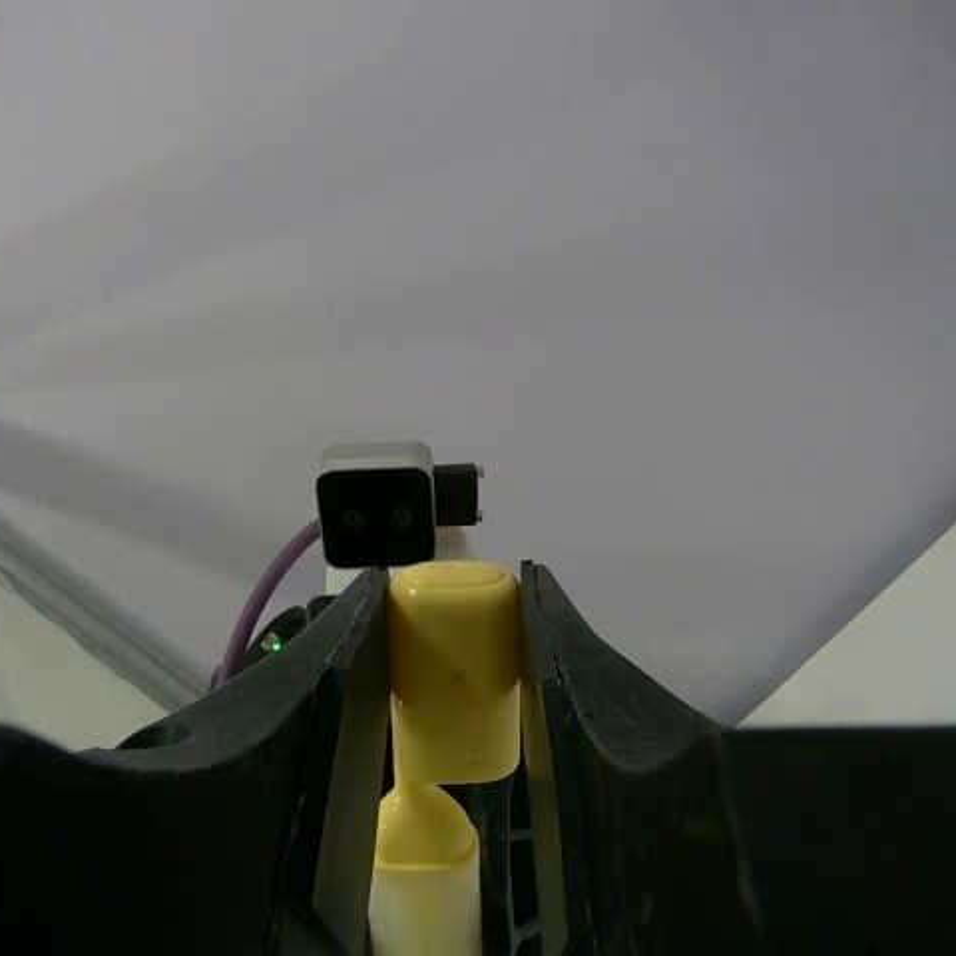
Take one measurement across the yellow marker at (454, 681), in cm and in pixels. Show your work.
Actual size ≈ 4.1 cm
Edge pixels: (454, 562), (454, 783)
Size in pixels = 783 − 562 = 221 px
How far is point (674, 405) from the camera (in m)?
0.676
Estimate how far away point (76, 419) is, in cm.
78.6
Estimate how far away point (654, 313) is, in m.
0.656
